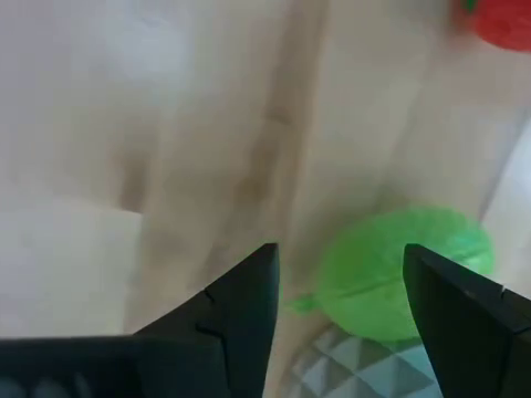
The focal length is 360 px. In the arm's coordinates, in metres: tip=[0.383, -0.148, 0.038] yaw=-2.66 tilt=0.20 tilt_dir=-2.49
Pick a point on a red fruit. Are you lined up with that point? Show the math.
Red fruit: at (523, 25)
Where the gripper would land: (320, 207)
Error right in the picture ≈ 0.061 m
Error up in the picture ≈ 0.069 m
Picture right, in the arm's axes = (cos(yaw), sin(yaw)) = (cos(-2.66), sin(-2.66)) = (-0.886, -0.463)
Picture up, in the arm's axes = (-sin(yaw), cos(yaw)) = (0.463, -0.886)
Move = error right * picture right + error up * picture up = 0.061 * (-0.886, -0.463) + 0.069 * (0.463, -0.886) = (-0.022, -0.089) m
Goal = tip + move = (0.383, -0.148) + (-0.022, -0.089) = (0.361, -0.237) m
Length of the move = sqrt((-0.022)^2 + (-0.089)^2) = 0.092 m
Lined up (within 0.02 m)? 0.092 >= 0.02, so no
